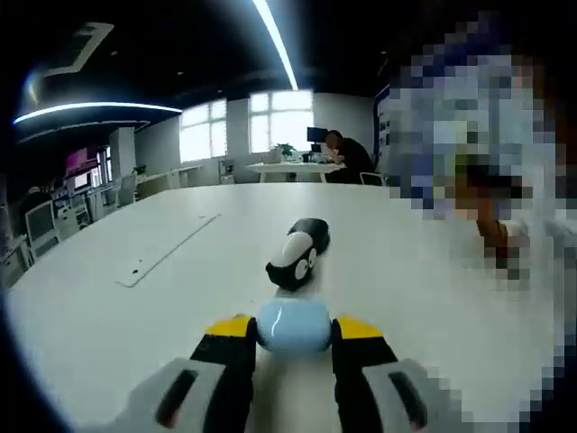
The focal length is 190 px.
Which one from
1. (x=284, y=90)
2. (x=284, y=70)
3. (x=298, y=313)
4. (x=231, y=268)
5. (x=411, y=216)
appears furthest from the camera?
(x=284, y=90)

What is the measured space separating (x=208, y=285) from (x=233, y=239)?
0.400 feet

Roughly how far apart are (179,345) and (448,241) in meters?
0.43

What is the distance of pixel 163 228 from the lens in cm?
36.2

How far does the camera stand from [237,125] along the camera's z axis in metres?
4.38

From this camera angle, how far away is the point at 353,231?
0.33 metres

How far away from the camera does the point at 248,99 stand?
4.11 metres

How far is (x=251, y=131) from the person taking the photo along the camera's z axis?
4.43m

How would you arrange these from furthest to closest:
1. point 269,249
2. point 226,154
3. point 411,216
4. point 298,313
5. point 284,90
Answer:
1. point 226,154
2. point 284,90
3. point 411,216
4. point 269,249
5. point 298,313

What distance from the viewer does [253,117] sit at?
4.29m

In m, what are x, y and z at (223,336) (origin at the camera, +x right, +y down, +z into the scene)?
(-0.035, 0.054, 0.080)

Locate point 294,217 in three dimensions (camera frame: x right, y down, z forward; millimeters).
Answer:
(3, -24, 402)

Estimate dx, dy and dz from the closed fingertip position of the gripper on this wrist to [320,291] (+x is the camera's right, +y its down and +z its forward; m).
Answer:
(0.031, 0.015, 0.065)

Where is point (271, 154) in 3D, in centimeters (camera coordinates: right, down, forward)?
(-28.8, -100.8, 243.6)

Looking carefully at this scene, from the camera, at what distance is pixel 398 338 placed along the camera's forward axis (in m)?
0.12

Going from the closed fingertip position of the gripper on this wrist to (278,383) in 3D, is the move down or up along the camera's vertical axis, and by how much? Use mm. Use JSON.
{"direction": "down", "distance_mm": 55}

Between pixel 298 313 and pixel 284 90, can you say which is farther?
pixel 284 90

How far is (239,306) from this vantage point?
170 mm

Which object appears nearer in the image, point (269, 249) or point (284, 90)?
point (269, 249)

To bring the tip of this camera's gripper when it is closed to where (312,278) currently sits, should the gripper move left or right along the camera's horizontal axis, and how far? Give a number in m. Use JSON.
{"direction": "right", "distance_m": 0.025}

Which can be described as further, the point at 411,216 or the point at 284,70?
the point at 284,70

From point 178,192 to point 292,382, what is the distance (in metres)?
0.93

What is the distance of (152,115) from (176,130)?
1.01 meters

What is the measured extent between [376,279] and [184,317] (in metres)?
0.21

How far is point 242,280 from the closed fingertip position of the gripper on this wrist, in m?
0.10

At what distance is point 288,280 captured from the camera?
169 millimetres

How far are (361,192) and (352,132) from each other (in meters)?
4.44
